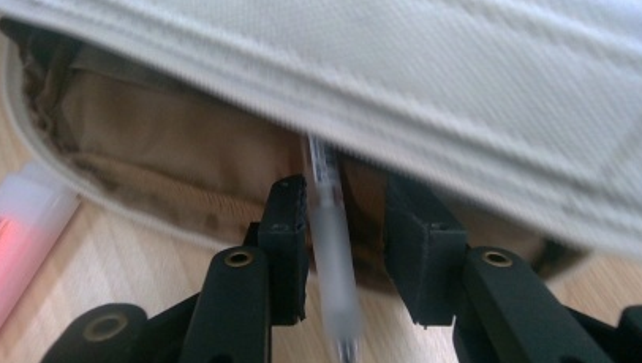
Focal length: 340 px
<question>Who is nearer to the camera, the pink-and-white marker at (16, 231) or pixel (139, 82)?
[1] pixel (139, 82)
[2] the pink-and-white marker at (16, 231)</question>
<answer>2</answer>
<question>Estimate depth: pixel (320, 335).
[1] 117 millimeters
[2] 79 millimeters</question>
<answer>1</answer>
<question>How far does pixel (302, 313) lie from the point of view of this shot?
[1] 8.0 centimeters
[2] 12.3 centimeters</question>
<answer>1</answer>
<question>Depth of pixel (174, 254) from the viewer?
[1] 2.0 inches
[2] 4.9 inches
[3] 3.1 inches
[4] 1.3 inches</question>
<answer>2</answer>
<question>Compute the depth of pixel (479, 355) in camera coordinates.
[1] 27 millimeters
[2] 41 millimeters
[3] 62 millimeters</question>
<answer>3</answer>
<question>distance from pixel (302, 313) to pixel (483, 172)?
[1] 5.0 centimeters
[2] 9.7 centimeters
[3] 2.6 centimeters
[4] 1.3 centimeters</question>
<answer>1</answer>
